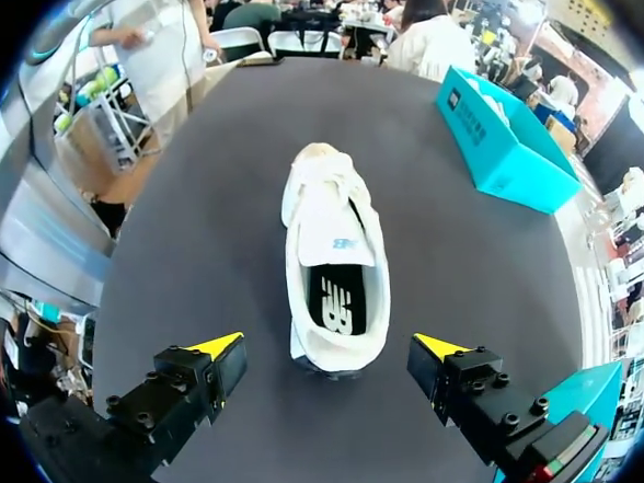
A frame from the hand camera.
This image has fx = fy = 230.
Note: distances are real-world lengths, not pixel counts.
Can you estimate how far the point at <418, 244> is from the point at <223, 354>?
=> That's roughly 29 cm.
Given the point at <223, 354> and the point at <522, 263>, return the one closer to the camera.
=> That would be the point at <223, 354>.
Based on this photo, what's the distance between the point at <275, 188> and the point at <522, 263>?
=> Close to 46 cm.
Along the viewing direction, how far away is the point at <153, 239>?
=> I'd estimate 29 cm.
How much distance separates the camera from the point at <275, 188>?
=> I'd say 34 cm.
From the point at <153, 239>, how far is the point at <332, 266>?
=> Somewhere around 27 cm.
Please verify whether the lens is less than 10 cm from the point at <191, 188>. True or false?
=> False.
